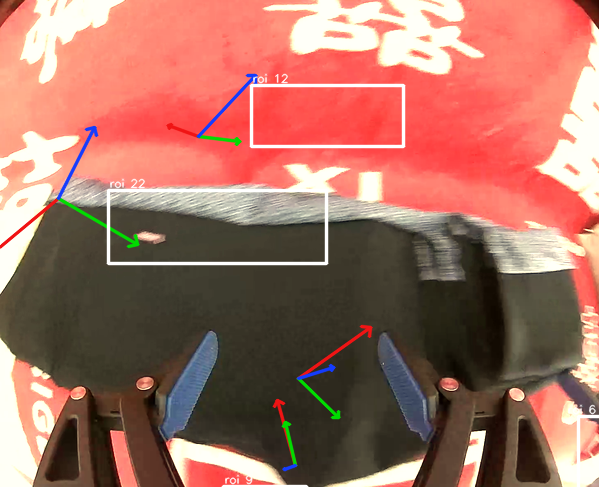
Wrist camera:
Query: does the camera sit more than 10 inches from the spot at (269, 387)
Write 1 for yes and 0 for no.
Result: 0
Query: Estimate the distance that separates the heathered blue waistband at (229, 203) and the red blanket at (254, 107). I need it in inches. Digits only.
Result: 4.1
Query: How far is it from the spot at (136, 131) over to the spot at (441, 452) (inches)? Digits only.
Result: 13.7
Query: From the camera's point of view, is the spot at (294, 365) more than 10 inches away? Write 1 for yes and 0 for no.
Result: 0
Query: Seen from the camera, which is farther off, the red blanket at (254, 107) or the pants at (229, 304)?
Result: red blanket
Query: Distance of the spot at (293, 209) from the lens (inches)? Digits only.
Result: 7.9
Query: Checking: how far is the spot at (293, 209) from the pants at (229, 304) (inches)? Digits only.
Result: 3.4
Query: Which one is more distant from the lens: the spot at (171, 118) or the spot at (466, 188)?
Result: spot at (466, 188)
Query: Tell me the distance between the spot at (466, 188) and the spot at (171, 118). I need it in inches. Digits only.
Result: 14.0
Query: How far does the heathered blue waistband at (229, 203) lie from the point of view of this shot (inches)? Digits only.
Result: 7.9
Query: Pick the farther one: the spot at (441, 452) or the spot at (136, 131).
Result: spot at (136, 131)
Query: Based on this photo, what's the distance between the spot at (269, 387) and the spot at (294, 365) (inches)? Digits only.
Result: 0.9
